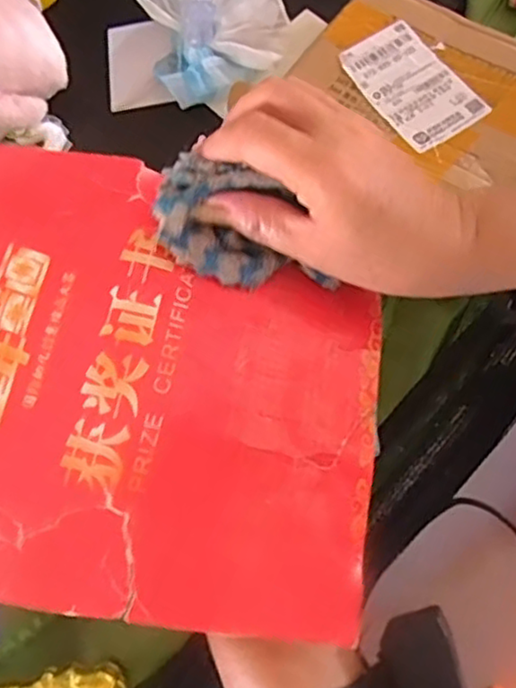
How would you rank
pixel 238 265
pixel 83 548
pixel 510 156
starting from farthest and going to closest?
pixel 510 156 → pixel 238 265 → pixel 83 548

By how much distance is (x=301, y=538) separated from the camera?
323 mm

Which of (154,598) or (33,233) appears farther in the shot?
(33,233)

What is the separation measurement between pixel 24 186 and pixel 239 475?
179mm

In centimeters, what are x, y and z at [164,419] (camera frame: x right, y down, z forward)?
(-4.1, 3.2, 31.4)

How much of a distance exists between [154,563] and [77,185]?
0.600 ft

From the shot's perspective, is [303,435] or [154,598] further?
[303,435]

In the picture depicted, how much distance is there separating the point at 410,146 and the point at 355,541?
326 millimetres

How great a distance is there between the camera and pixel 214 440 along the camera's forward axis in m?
0.320

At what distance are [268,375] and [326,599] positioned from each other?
101 mm

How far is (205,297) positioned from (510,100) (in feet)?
1.145

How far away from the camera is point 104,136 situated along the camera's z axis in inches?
30.69

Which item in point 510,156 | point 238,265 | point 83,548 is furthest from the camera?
point 510,156

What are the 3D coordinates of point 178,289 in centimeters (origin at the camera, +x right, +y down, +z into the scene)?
(-3.8, -2.8, 32.8)

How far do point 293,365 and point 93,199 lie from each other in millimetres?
131

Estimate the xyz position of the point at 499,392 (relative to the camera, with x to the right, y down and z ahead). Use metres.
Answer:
(0.183, 0.035, 0.504)

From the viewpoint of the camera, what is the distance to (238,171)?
0.316 m

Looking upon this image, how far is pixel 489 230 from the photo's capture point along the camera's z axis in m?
0.312

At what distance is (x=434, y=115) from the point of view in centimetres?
52.7

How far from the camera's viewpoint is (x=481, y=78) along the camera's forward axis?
53.0 centimetres

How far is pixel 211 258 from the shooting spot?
32.8cm

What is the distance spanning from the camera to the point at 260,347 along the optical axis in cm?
33.7
